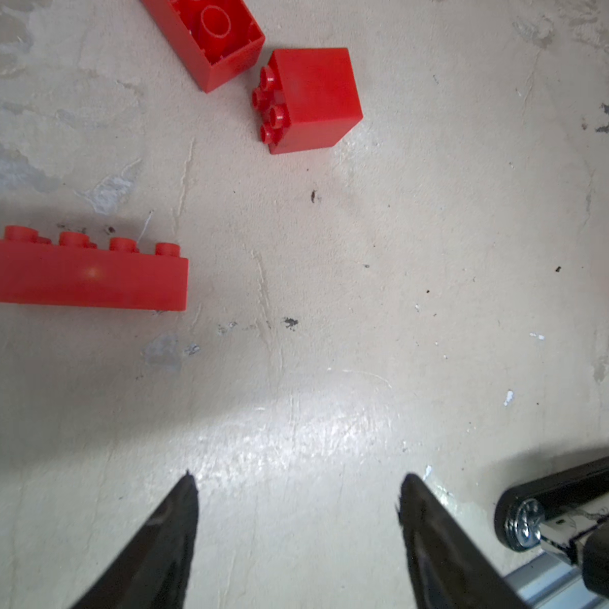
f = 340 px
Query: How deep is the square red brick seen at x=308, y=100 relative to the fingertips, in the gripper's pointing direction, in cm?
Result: About 11.1cm along the axis.
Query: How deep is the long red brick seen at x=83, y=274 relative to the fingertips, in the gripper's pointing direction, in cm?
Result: About 4.9cm along the axis.
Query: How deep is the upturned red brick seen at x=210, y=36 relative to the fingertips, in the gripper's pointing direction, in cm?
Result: About 11.9cm along the axis.
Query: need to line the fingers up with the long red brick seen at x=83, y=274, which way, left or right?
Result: Left!
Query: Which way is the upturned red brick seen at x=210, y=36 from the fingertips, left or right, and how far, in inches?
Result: Looks like 1.4in left.
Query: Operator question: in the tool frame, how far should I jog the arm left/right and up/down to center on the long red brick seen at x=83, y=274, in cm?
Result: Go 7.3cm left and 4.0cm up.
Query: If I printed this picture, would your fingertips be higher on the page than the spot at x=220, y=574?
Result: Yes.
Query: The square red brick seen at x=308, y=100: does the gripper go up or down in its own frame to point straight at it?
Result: Shift up.
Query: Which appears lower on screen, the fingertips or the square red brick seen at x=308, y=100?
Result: In the picture, the fingertips appear lower than the square red brick seen at x=308, y=100.
